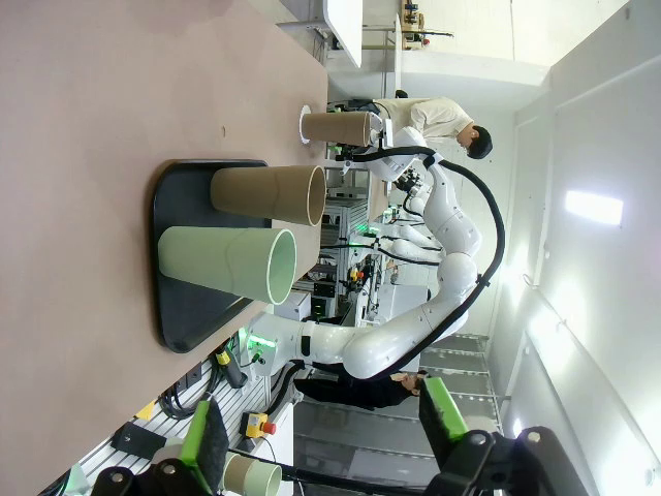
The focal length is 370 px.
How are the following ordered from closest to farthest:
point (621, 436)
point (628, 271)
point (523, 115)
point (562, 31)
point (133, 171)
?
1. point (133, 171)
2. point (621, 436)
3. point (628, 271)
4. point (562, 31)
5. point (523, 115)

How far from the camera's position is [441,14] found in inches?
145.13

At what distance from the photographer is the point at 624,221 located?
214.3cm

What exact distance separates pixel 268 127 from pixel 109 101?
41.0 centimetres

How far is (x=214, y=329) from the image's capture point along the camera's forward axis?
57.0 centimetres

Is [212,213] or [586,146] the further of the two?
[586,146]

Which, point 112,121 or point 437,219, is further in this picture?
point 437,219

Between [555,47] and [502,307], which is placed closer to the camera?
[555,47]

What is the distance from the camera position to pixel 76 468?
1.408ft

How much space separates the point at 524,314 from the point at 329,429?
97.33 inches

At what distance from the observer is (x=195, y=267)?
0.408 metres

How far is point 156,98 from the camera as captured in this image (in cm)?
38.4

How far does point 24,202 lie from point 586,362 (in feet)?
10.797

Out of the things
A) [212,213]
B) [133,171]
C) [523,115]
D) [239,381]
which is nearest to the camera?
[133,171]

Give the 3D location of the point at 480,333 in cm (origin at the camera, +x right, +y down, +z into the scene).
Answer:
(220.1, 108.7, 488.8)

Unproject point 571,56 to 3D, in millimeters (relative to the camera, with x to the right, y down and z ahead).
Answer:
(2600, -2096, 2922)

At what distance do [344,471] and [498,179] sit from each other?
3962 millimetres

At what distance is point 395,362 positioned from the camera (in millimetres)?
955

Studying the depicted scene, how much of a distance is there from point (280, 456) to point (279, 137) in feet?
3.717

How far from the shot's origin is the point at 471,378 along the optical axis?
168.22 inches

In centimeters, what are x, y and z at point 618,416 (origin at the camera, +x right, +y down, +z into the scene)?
(198.6, 108.8, 179.6)

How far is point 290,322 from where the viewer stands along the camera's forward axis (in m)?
1.065

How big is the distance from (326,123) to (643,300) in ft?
7.836
